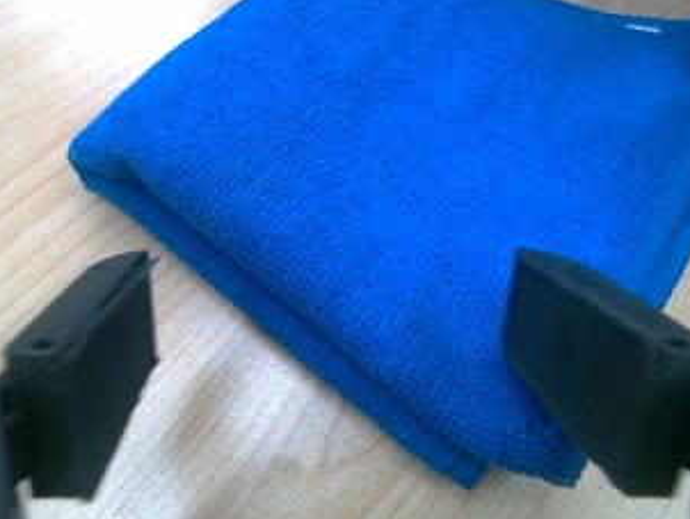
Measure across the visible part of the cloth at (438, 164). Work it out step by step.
True size ~ 14.1 cm
Edge pixels: (197, 34), (670, 289)
Size in pixels = sqrt((670 - 197)**2 + (289 - 34)**2) = 537 px
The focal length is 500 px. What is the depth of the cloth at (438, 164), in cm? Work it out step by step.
Depth = focal length * true size / size in pixels = 500 * 14.1 / 537 = 13.1 cm
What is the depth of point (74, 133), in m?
0.171
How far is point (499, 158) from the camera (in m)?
0.139
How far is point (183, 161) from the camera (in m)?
0.126
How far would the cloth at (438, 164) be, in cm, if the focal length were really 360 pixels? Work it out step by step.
Depth = focal length * true size / size in pixels = 360 * 14.1 / 537 = 9.5 cm
